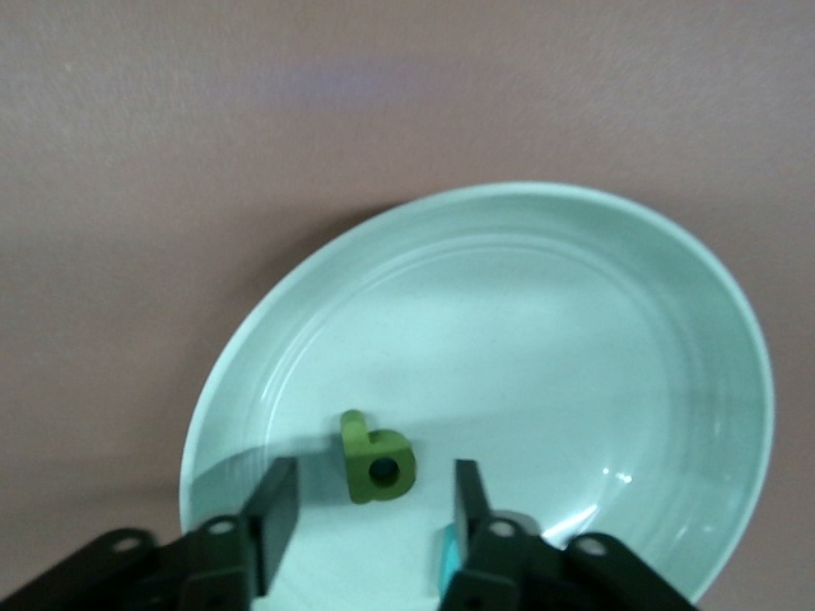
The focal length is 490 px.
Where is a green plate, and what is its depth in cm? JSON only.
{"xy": [541, 331], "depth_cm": 17.1}
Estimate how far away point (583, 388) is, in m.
0.180
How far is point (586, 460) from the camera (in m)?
0.188
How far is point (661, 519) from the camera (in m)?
0.194
